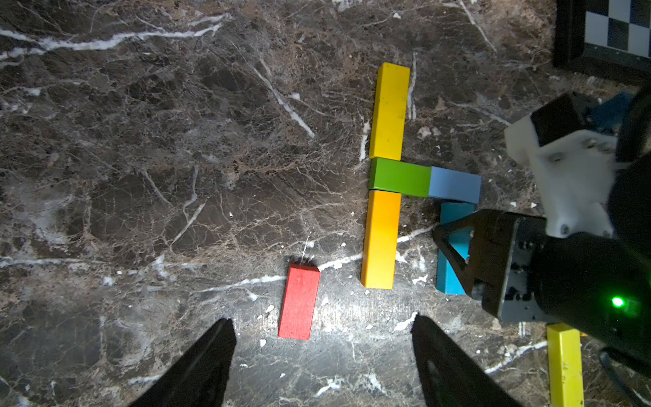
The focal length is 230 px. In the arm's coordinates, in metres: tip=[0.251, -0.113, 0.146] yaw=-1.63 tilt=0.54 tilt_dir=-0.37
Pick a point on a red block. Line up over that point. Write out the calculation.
Red block: pixel (303, 277)
Going straight down, the gripper lands at: (296, 258)
Offset right in the image ≈ 0.007 m
Offset up in the image ≈ -0.014 m
Image right, in the arm's axes = (cos(yaw), sin(yaw)) = (cos(-1.63), sin(-1.63)) = (-0.059, -0.998)
Image up, in the arm's axes = (-sin(yaw), cos(yaw)) = (0.998, -0.059)
Move = offset right × image right + offset up × image up = 0.007 × (-0.059, -0.998) + (-0.014) × (0.998, -0.059) = (-0.014, -0.006) m
New position = tip + move = (0.251, -0.113) + (-0.014, -0.006) = (0.237, -0.119) m
Distance to move = √((-0.014)² + (-0.006)²) = 0.015 m
Lined up before the move (within 0.02 m)? 0.015 < 0.02, so yes
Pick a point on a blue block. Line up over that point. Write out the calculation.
Blue block: pixel (453, 185)
Going straight down, the gripper lands at: (296, 258)
Offset right in the image ≈ 0.164 m
Offset up in the image ≈ 0.068 m
Image right, in the arm's axes = (cos(yaw), sin(yaw)) = (cos(-1.63), sin(-1.63)) = (-0.059, -0.998)
Image up, in the arm's axes = (-sin(yaw), cos(yaw)) = (0.998, -0.059)
Move = offset right × image right + offset up × image up = 0.164 × (-0.059, -0.998) + 0.068 × (0.998, -0.059) = (0.058, -0.168) m
New position = tip + move = (0.251, -0.113) + (0.058, -0.168) = (0.309, -0.281) m
Distance to move = √(0.058² + (-0.168)²) = 0.178 m
Lined up before the move (within 0.02 m)? 0.178 ≥ 0.02, so no
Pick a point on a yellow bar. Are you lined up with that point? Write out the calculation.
Yellow bar: pixel (383, 216)
Going straight down, the gripper lands at: (296, 258)
Offset right in the image ≈ 0.086 m
Offset up in the image ≈ 0.038 m
Image right, in the arm's axes = (cos(yaw), sin(yaw)) = (cos(-1.63), sin(-1.63)) = (-0.059, -0.998)
Image up, in the arm's axes = (-sin(yaw), cos(yaw)) = (0.998, -0.059)
Move = offset right × image right + offset up × image up = 0.086 × (-0.059, -0.998) + 0.038 × (0.998, -0.059) = (0.033, -0.088) m
New position = tip + move = (0.251, -0.113) + (0.033, -0.088) = (0.284, -0.201) m
Distance to move = √(0.033² + (-0.088)²) = 0.094 m
Lined up (within 0.02 m)? 0.094 ≥ 0.02, so no
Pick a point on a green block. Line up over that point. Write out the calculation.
Green block: pixel (394, 175)
Going straight down, the gripper lands at: (296, 258)
Offset right in the image ≈ 0.098 m
Offset up in the image ≈ 0.077 m
Image right, in the arm's axes = (cos(yaw), sin(yaw)) = (cos(-1.63), sin(-1.63)) = (-0.059, -0.998)
Image up, in the arm's axes = (-sin(yaw), cos(yaw)) = (0.998, -0.059)
Move = offset right × image right + offset up × image up = 0.098 × (-0.059, -0.998) + 0.077 × (0.998, -0.059) = (0.071, -0.102) m
New position = tip + move = (0.251, -0.113) + (0.071, -0.102) = (0.322, -0.215) m
Distance to move = √(0.071² + (-0.102)²) = 0.124 m
Lined up before the move (within 0.02 m)? 0.124 ≥ 0.02, so no
